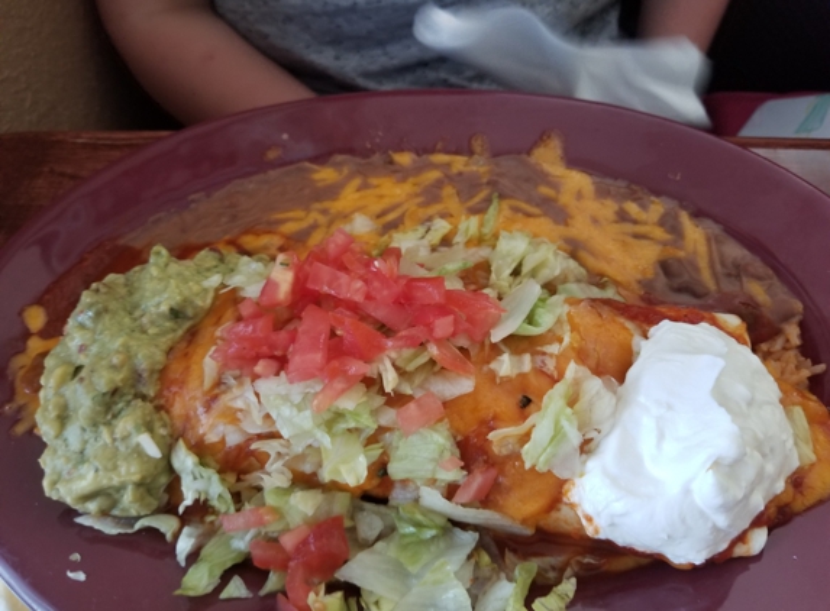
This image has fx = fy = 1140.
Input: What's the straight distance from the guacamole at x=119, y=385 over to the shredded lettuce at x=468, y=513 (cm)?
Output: About 12.1 cm
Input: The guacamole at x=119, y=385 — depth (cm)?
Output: About 37.4 cm
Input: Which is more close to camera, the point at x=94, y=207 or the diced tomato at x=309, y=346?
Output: The diced tomato at x=309, y=346
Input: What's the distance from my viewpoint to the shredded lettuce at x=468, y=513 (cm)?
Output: About 36.5 cm
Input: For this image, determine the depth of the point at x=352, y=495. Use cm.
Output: About 37.9 cm
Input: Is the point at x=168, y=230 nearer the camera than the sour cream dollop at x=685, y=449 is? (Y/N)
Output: N
